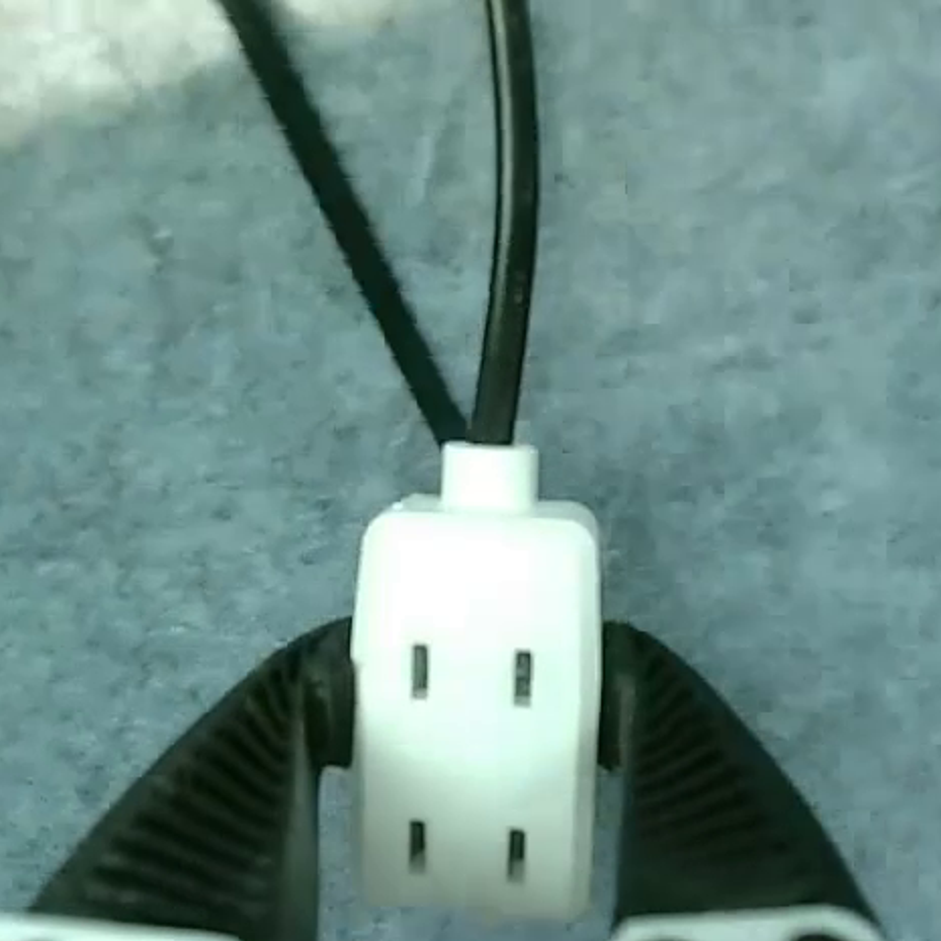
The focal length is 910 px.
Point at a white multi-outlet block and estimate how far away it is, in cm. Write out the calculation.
Position in the image: (476, 612)
Endpoints: (476, 446), (476, 909)
Apparent size = 909 - 446 = 463 px
Real size ≈ 5.4 cm
Depth = focal length × real size / apparent size = 910 × 5.4 / 463 = 10.6 cm
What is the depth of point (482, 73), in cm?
12.4
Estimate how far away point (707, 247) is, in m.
0.134
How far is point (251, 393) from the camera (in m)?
0.142
